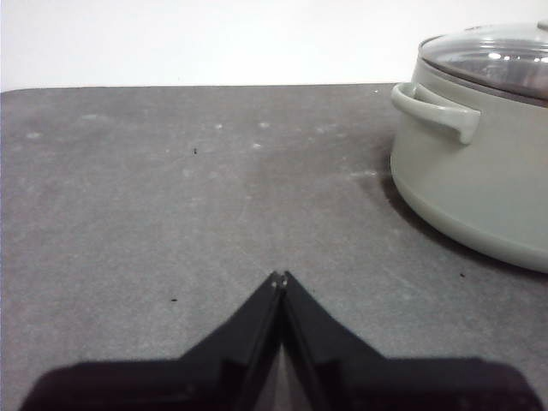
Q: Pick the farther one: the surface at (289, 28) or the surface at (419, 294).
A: the surface at (289, 28)
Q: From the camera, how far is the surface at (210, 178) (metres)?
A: 0.428 m
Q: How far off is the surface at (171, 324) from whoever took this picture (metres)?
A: 0.263 m
